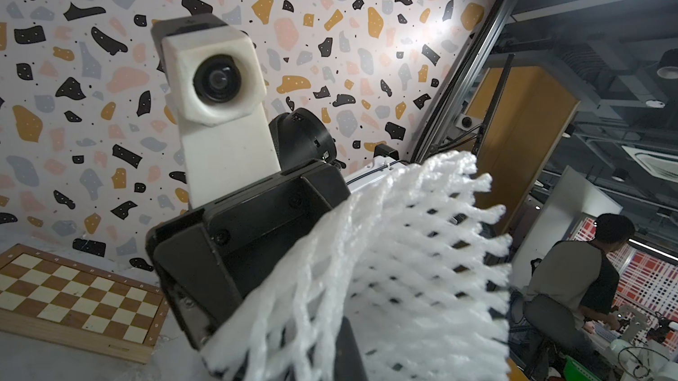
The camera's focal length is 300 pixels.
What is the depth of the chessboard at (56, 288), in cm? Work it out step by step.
True span ≈ 12.1 cm
Opposite edges: (44, 340), (64, 258)
Apparent span = sqrt((64 - 44)^2 + (340 - 258)^2) = 84 px
Distance from the camera = focal length * true span / apparent span = 300 * 12.1 / 84 = 43.2 cm
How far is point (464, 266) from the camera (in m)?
0.11
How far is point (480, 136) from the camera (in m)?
0.61
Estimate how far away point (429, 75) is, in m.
0.74
